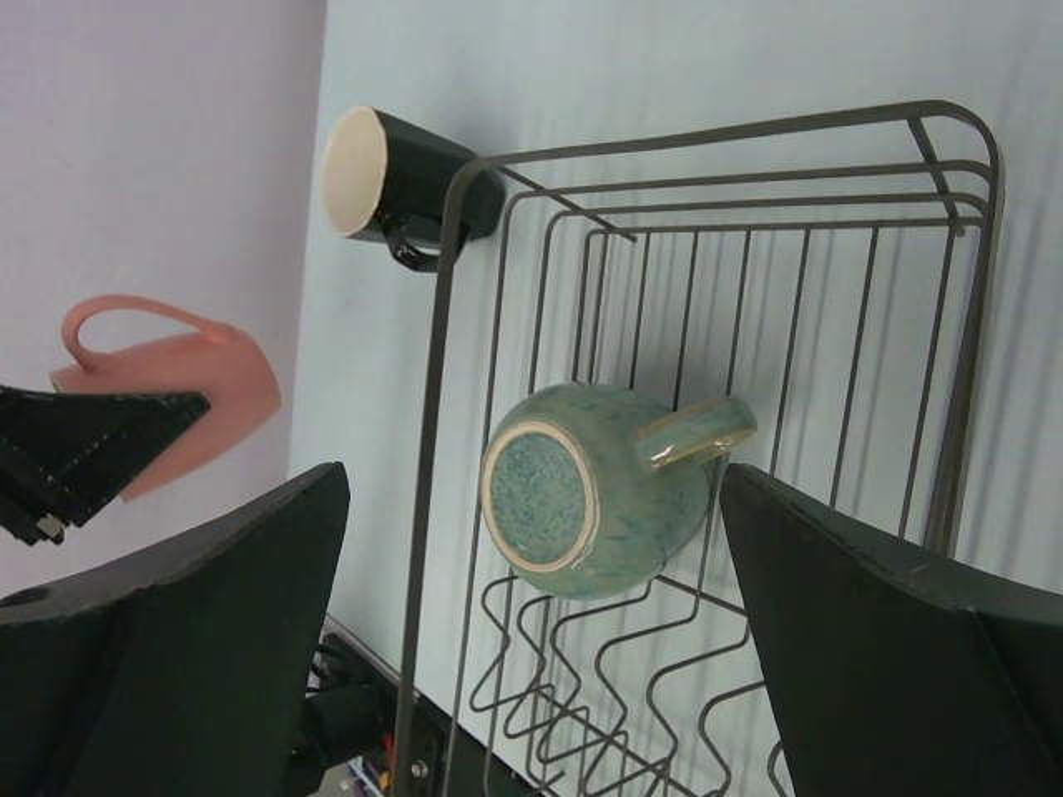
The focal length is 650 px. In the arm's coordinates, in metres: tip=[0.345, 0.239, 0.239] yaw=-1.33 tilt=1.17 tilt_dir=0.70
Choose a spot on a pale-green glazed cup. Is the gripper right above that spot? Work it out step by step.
Pale-green glazed cup: pixel (582, 498)
Going straight down, the gripper lands at: (875, 465)
Error right in the picture ≈ -0.087 m
Error up in the picture ≈ -0.014 m
Picture right, in the arm's axes = (cos(yaw), sin(yaw)) = (cos(-1.33), sin(-1.33)) = (0.238, -0.971)
Picture up, in the arm's axes = (-sin(yaw), cos(yaw)) = (0.971, 0.238)
Move = error right · picture right + error up · picture up = -0.087 · (0.238, -0.971) + (-0.014) · (0.971, 0.238) = (-0.034, 0.081) m
Target = tip + move = (0.345, 0.239) + (-0.034, 0.081) = (0.311, 0.320) m
Distance to move = √((-0.034)² + 0.081²) = 0.088 m
Lined up (within 0.02 m)? 0.088 ≥ 0.02, so no
